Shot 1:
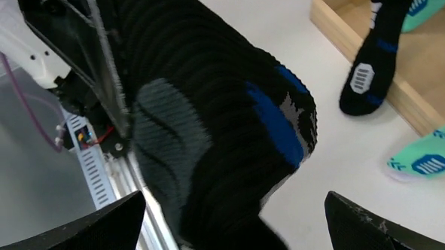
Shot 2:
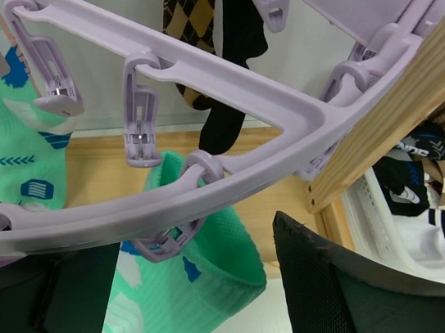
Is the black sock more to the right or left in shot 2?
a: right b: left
a
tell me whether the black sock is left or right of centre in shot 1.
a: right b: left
a
